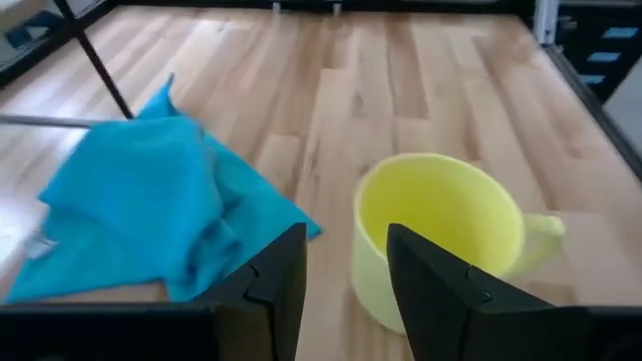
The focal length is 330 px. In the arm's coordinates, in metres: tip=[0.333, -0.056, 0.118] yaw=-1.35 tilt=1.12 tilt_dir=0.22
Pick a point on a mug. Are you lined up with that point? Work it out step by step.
Mug: pixel (441, 236)
Where the gripper would land if lowered vertically: (342, 360)
Gap right in the image ≈ 0.066 m
Gap up in the image ≈ 0.060 m
Image right, in the arm's axes = (cos(yaw), sin(yaw)) = (cos(-1.35), sin(-1.35)) = (0.219, -0.976)
Image up, in the arm's axes = (-sin(yaw), cos(yaw)) = (0.976, 0.219)
Move = gap right · image right + gap up · image up = 0.066 · (0.219, -0.976) + 0.060 · (0.976, 0.219) = (0.073, -0.051) m
Target = tip + move = (0.333, -0.056) + (0.073, -0.051) = (0.406, -0.107) m
Length of the move = √(0.073² + (-0.051)²) = 0.089 m
Lined up (within 0.02 m)? 0.089 ≥ 0.02, so no
